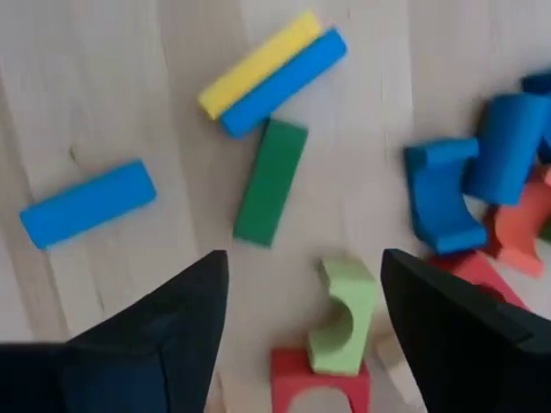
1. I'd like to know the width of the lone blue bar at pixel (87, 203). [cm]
3cm wide.
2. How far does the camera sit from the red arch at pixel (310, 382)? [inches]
About 9in.
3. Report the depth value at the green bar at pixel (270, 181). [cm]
About 21cm from the camera.
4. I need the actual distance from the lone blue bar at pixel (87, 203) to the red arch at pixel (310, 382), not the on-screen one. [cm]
Estimated: 17cm.
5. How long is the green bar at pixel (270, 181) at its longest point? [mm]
It's about 72mm long.
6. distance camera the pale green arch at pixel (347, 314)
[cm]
Its depth is about 23cm.
